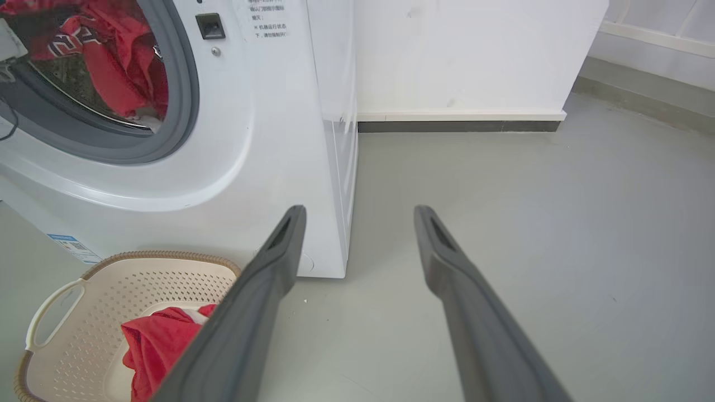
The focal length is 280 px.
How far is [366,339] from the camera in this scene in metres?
0.50

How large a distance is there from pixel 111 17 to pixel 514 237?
799mm

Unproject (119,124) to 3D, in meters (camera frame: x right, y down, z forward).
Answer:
(-0.388, -0.120, 0.439)

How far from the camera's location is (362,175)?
833 mm

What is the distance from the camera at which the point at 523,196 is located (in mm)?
728

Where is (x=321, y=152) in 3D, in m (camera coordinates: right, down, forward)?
(-0.041, -0.055, 0.334)

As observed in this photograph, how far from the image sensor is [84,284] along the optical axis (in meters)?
0.44

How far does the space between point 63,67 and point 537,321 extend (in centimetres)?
94.3

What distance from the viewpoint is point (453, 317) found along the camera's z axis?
76mm

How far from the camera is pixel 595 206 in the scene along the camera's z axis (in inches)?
27.16

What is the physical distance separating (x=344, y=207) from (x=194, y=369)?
0.45m

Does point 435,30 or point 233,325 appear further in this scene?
point 435,30

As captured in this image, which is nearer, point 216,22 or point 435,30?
point 216,22

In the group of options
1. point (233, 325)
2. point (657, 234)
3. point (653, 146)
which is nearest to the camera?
point (233, 325)

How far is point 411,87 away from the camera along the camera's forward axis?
2.854 ft

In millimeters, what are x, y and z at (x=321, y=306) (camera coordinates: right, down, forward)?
(-69, 220, 552)

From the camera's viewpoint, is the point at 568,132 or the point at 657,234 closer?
the point at 657,234

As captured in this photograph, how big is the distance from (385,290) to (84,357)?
21.38 inches

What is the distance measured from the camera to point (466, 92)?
2.821ft

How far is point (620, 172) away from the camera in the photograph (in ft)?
2.52

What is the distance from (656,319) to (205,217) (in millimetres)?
844

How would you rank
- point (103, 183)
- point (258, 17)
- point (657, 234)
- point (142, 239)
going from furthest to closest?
point (657, 234) > point (142, 239) > point (103, 183) > point (258, 17)

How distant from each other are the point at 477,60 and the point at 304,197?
2.322 feet
